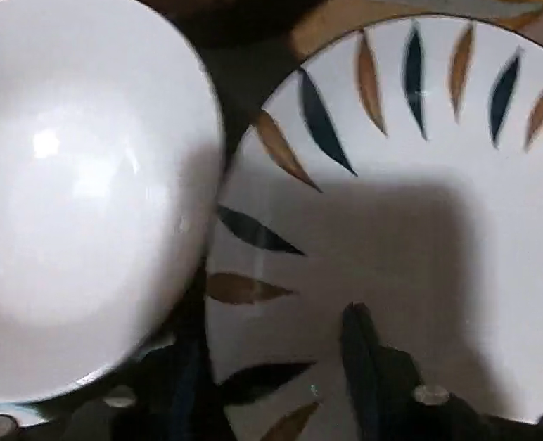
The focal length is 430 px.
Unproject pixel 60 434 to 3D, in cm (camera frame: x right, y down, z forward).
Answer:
(-4.1, 4.1, 6.9)

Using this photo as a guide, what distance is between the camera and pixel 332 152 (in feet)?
0.462

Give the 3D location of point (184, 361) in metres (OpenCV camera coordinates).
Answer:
(-0.019, 0.031, 0.092)

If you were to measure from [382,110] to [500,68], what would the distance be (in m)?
0.056

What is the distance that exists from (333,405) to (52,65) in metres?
0.132

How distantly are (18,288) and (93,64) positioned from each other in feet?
0.233

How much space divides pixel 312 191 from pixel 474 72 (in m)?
0.083

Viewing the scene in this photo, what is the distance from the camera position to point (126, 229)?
122mm

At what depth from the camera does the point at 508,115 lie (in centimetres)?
15.3

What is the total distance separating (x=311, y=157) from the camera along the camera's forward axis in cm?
13.7

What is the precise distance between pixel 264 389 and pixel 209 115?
71mm

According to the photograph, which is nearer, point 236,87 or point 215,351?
point 215,351

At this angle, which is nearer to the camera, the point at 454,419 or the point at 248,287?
the point at 454,419

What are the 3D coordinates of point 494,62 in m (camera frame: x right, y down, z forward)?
(0.088, -0.062, 0.147)

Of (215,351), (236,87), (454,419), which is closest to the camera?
(454,419)

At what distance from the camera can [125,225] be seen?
12.2 centimetres

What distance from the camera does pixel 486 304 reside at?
0.142 meters

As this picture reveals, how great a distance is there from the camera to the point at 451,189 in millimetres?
151

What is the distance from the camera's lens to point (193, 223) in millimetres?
95

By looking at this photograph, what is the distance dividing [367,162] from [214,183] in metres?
0.069

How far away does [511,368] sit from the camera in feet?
0.444

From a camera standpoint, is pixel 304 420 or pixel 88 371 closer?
pixel 88 371

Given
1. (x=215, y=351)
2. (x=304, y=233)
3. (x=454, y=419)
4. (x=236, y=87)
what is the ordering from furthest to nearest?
(x=236, y=87), (x=304, y=233), (x=215, y=351), (x=454, y=419)
